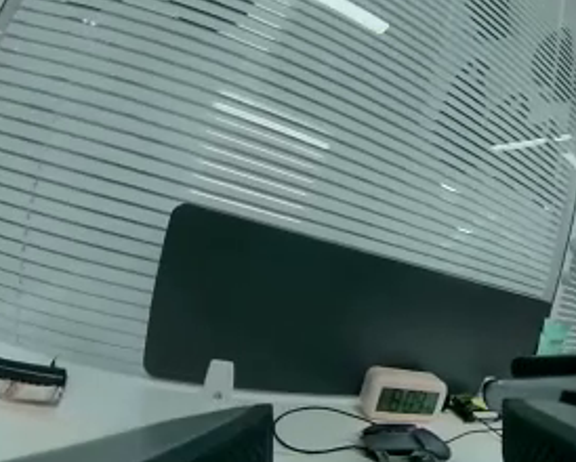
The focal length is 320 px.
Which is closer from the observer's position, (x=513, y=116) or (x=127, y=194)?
(x=127, y=194)

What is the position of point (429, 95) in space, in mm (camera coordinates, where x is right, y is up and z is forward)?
(254, 267, 542)

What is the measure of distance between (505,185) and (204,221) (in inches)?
24.07

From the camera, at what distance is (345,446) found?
360 millimetres

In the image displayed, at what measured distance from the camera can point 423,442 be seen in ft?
1.065

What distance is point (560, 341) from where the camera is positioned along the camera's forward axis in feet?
1.909

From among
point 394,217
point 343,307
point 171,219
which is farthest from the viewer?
point 394,217

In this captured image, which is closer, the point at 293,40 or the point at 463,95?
the point at 293,40

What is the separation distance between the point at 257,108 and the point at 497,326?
0.604m

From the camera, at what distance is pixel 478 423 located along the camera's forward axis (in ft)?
1.447

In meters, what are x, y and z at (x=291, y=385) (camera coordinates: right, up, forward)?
(-0.005, -0.233, 0.462)

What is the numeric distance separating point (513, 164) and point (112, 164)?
30.09 inches

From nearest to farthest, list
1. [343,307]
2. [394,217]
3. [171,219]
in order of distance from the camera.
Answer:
1. [171,219]
2. [343,307]
3. [394,217]

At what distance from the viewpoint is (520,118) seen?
1.953 ft

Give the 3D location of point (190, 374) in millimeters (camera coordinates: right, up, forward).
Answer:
(-143, -194, 433)

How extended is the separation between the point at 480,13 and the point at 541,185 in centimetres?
45.0

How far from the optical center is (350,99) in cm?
51.2

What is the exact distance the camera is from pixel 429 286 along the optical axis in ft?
1.605

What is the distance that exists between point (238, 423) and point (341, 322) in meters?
0.410

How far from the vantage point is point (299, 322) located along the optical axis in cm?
45.4

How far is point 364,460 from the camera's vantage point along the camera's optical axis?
334mm

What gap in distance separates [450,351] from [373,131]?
43.3 cm
